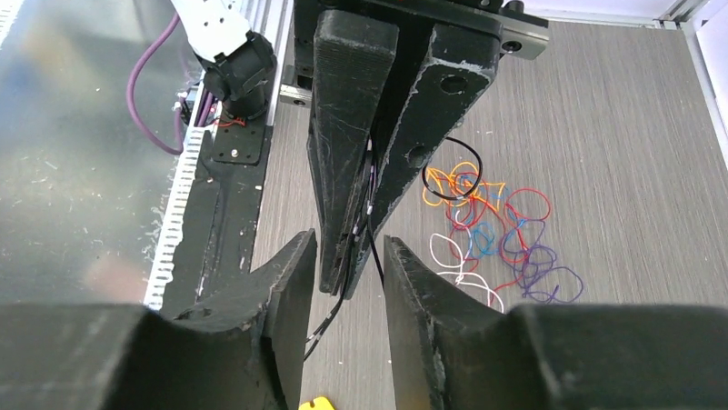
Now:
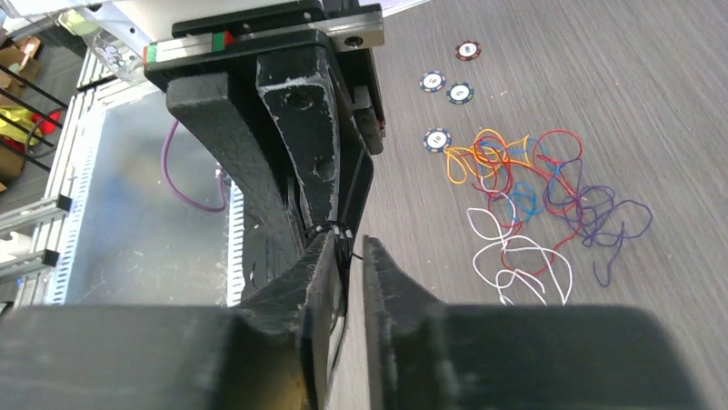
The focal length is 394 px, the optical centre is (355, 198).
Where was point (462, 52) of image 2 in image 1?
hidden
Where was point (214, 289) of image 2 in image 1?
[143, 235]
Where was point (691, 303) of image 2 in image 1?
hidden
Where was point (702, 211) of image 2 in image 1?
[611, 291]
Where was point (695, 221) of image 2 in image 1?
[605, 298]
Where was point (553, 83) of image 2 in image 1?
[533, 140]
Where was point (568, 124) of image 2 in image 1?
[535, 182]
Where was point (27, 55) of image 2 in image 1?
out of view
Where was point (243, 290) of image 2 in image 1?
[178, 245]
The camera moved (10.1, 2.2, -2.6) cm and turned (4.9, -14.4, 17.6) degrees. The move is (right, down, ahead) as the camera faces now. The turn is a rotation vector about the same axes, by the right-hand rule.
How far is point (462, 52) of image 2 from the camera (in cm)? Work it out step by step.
Match in image 1: hidden, so can't triangulate
Estimated depth ≈ 63.5 cm
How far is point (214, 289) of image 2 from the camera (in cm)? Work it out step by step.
Match in image 1: (143, 235)
Lens distortion: small
Without the rotation = (143, 235) rotated by (-4.9, 14.4, -17.6) degrees = (278, 308)
Shift in x = 278 - 214 = 64 px
Pixels from centre = 278 - 355 = -77 px
Depth = (focal length · move right - pixels from centre · move ahead) / shift = (394 · 10.1 - (-77) · (-2.6)) / 64 = (3979.4 - 200.2) / 64 = 3779.2 / 64 = 59.0 cm
